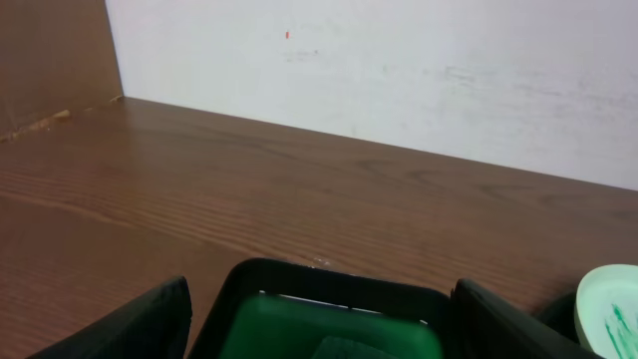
**How far do the arm's fingertips sit from the white plate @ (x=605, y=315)? I need it in inches.**
12.9in

